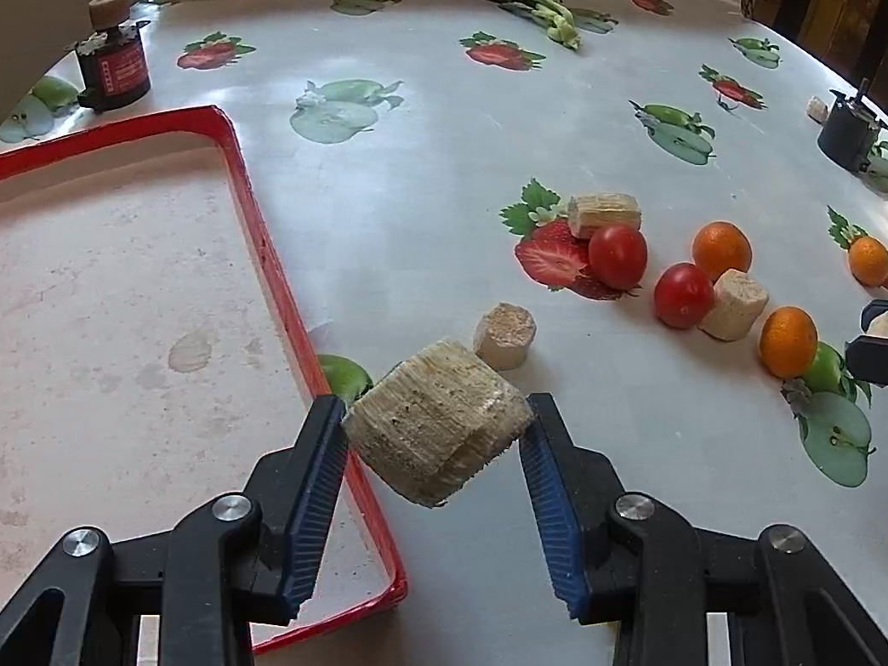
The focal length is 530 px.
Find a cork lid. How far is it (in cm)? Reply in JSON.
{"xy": [110, 8], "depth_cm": 30.9}
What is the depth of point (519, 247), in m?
0.276
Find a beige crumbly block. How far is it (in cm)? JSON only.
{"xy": [441, 414], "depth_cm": 10.0}
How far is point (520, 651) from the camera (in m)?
0.141
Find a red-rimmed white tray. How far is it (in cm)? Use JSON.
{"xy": [110, 353], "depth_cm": 20.0}
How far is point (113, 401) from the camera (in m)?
0.185
